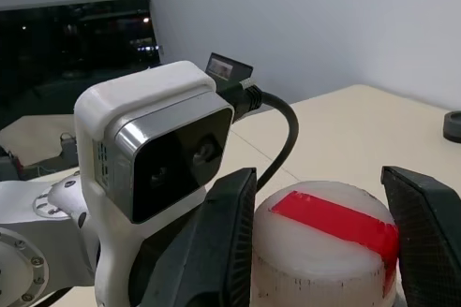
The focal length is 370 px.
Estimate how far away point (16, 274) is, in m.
0.175
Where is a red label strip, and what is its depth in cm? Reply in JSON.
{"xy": [339, 221], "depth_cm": 9.0}
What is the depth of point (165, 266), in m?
0.064
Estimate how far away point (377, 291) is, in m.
0.083
